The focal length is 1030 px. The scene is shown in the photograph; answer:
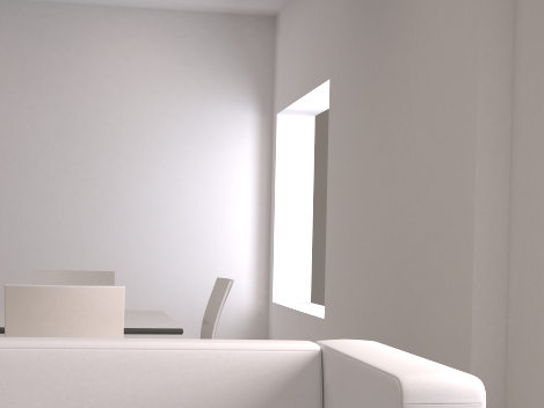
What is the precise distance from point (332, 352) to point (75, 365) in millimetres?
628

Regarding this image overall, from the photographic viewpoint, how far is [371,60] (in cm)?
711

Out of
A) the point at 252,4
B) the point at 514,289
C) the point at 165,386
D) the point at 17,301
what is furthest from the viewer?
the point at 252,4

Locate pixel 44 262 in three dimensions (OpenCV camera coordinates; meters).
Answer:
(-2.29, 0.59, 10.37)

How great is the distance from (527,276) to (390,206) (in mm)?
1744

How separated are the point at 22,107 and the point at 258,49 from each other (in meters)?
2.48

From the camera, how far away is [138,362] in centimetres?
252

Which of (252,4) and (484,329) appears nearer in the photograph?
(484,329)

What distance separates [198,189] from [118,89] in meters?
1.30

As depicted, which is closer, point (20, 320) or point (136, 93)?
point (20, 320)

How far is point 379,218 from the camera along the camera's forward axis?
22.2ft

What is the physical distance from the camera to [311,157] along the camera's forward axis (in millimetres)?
10661

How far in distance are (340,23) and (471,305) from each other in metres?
3.51

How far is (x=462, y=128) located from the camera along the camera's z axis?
5341 millimetres

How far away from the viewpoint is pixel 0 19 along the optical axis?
34.1 feet

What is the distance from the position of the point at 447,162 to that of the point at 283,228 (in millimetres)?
5127

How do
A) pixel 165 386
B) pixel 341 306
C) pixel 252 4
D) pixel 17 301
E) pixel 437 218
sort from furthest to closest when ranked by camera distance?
pixel 252 4
pixel 341 306
pixel 437 218
pixel 17 301
pixel 165 386

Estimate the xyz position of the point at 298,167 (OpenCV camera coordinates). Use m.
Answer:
(0.28, -0.37, 10.64)

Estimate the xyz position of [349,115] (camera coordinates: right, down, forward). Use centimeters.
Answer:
(58, -65, 766)

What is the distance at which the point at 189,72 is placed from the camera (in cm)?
1070

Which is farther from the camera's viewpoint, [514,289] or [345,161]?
[345,161]

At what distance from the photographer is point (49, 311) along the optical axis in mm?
4098

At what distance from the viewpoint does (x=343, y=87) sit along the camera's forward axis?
7862 mm
